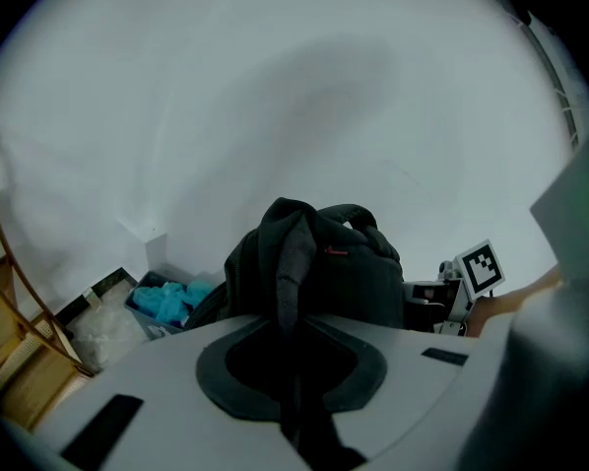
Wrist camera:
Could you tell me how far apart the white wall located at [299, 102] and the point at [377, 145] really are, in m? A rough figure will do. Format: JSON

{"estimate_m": 0.22}

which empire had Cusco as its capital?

The Inca Empire

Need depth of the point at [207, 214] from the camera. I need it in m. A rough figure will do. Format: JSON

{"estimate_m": 0.42}

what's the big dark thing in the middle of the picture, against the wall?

It looks like a dark backpack.

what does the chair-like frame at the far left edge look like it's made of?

Wood, by the look of it

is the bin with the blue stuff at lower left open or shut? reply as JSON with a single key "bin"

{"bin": "open"}

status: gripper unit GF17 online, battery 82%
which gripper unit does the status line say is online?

The status line says gripper unit GF17 is online.

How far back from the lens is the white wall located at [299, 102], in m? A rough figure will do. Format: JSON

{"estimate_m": 0.30}

